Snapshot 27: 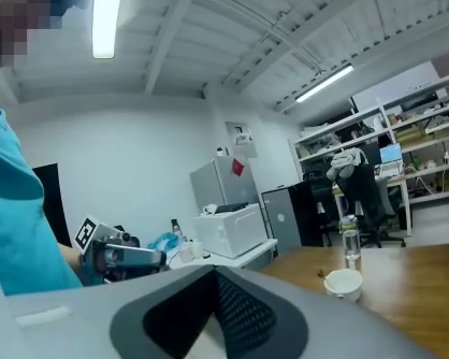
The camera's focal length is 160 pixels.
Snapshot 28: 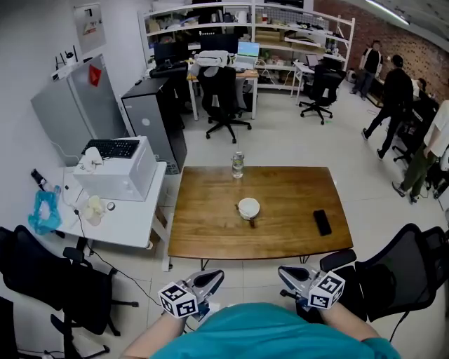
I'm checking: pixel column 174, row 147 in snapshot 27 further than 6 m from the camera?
Nope

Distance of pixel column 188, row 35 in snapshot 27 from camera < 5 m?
Yep

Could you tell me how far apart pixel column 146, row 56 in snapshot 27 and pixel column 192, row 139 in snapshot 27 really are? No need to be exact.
Approx. 1.7 m

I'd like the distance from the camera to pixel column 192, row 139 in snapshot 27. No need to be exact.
Approx. 2.9 m

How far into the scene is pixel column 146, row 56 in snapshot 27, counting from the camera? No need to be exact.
Approx. 2.2 m

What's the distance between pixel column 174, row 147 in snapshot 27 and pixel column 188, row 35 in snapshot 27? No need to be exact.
Approx. 1.9 m

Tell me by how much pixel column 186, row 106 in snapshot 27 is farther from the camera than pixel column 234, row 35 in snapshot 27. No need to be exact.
Approx. 0.8 m

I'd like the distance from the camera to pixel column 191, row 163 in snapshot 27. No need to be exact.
Approx. 2.8 m

